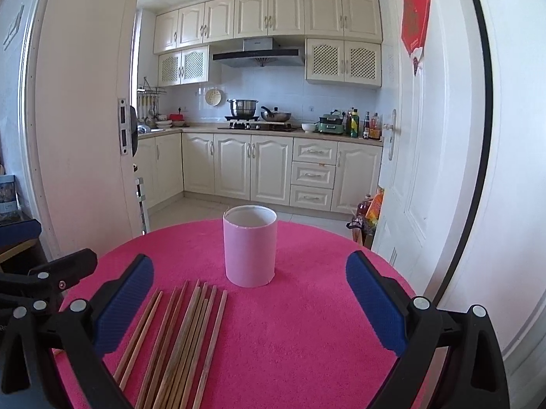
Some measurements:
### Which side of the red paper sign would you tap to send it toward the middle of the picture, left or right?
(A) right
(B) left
A

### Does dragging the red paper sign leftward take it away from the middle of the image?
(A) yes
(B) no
B

